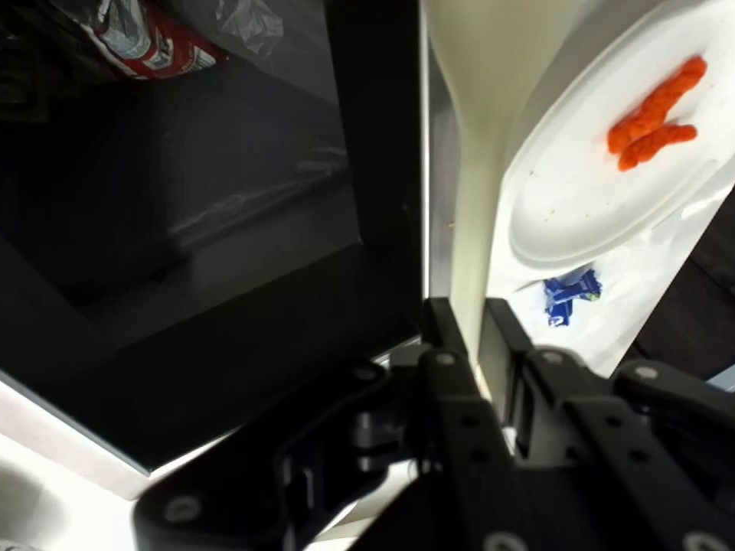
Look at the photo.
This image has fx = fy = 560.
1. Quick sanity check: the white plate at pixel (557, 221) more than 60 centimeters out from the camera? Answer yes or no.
no
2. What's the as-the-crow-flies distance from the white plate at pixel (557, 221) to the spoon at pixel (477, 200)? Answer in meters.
0.129 meters or so.
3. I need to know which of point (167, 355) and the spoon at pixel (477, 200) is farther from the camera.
The farther one is point (167, 355).
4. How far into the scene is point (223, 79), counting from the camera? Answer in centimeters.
About 44.5 centimeters from the camera.
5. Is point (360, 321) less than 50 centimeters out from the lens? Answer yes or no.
yes
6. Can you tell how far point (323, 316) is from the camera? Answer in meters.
Around 0.303 meters.
